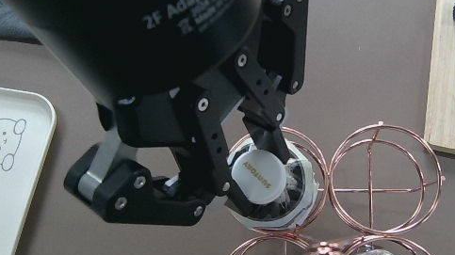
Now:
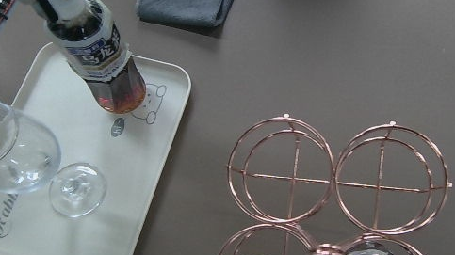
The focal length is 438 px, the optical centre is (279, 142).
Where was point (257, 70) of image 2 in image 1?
hidden
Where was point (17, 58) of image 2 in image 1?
out of view
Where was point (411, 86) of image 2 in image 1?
[323, 95]
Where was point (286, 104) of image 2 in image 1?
hidden
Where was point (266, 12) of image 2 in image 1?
hidden
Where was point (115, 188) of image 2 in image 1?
out of view
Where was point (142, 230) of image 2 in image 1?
out of view
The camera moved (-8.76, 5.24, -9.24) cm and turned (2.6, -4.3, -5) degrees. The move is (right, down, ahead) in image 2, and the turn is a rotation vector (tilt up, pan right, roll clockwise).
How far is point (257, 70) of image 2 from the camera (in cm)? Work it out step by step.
Match in image 1: hidden, so can't triangulate
Estimated depth ≈ 61.5 cm
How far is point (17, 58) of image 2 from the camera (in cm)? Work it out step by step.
Match in image 1: out of view, so can't triangulate
Estimated depth ≈ 61.6 cm
